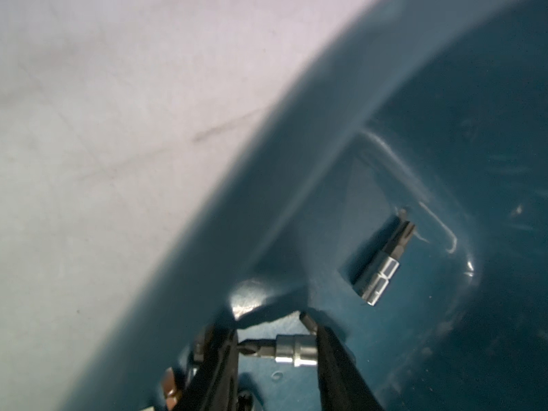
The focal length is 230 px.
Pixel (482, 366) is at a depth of 110 mm.
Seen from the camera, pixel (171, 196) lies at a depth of 76 mm.
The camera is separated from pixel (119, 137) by 67 mm.
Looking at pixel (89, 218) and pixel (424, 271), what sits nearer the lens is pixel (89, 218).
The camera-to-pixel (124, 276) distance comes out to 79 mm.
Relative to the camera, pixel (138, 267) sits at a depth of 79 mm.
